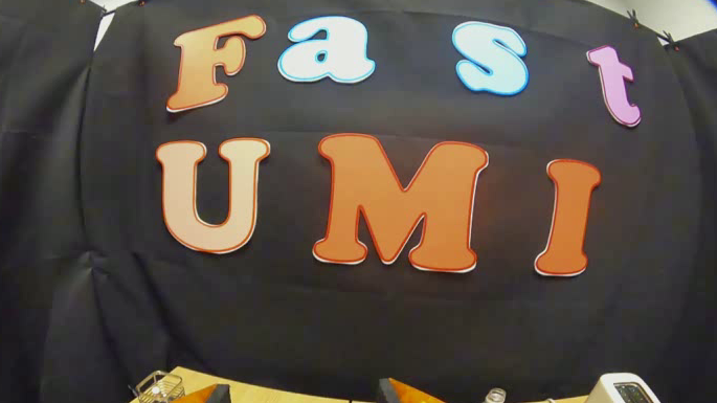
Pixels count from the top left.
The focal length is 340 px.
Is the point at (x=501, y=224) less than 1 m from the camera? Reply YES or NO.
YES

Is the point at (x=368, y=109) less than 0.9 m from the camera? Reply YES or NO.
YES

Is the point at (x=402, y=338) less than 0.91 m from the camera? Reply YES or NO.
YES

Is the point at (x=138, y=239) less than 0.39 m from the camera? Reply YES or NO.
NO

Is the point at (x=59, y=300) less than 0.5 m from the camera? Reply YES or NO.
NO

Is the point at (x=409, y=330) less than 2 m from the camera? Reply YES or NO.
YES

